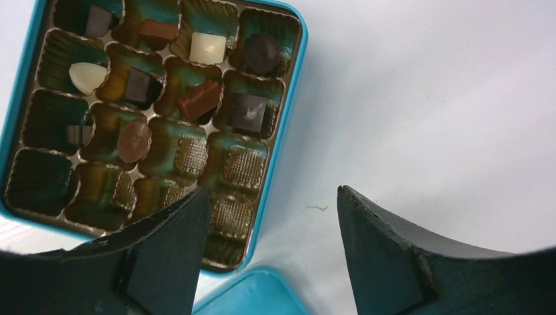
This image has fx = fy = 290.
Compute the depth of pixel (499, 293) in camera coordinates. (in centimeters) about 4.5 cm
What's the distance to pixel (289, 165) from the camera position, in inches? about 9.5 in
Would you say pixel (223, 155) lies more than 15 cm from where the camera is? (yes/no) yes
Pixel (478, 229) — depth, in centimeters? about 23.3 cm
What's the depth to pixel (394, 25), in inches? about 9.5 in
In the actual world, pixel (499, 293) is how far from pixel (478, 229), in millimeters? about 230 mm
